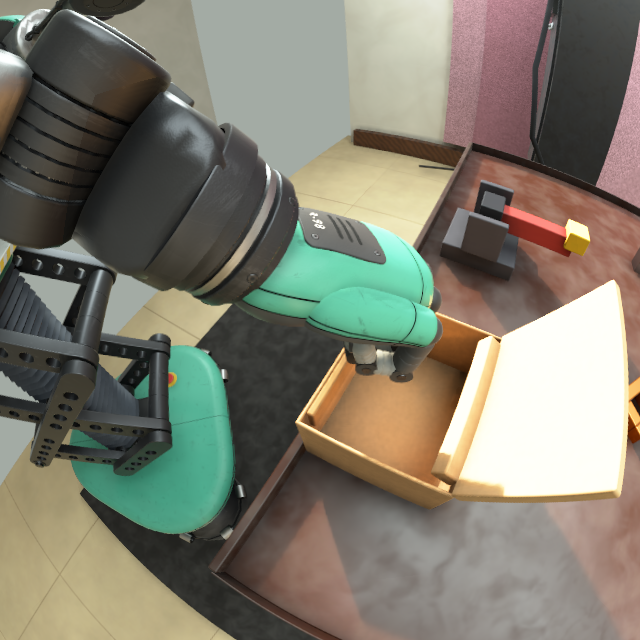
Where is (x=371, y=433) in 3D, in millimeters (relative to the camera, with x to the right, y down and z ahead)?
(45, 99, 278)

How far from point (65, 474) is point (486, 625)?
138.2 cm

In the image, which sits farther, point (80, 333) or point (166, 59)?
point (166, 59)

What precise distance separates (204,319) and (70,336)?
0.835 metres

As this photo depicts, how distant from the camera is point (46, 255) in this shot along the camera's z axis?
41.1cm

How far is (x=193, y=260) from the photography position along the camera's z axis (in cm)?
9.2

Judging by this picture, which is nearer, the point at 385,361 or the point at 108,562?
the point at 385,361

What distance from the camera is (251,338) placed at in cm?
123.8

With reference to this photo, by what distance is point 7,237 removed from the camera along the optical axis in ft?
0.217

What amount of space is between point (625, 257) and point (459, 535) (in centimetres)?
54.5

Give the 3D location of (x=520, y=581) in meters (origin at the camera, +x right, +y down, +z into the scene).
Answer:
(0.166, 0.216, 0.179)

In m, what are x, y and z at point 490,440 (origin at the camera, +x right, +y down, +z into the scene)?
(0.108, 0.077, 0.183)

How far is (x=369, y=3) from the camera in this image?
145.9 centimetres

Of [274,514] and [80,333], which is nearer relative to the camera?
[274,514]

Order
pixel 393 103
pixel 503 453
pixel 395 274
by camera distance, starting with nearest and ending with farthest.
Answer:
pixel 395 274 < pixel 503 453 < pixel 393 103

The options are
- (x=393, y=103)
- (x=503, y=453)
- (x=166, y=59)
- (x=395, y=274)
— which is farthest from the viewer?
(x=166, y=59)

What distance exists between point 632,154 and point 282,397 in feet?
7.888

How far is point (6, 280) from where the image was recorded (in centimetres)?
34.4

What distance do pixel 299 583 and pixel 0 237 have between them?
0.282 meters

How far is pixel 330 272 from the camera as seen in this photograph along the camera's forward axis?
124 millimetres

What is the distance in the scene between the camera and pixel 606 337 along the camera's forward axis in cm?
14.0

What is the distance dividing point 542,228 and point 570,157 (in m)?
1.334

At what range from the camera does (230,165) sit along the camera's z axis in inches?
3.42
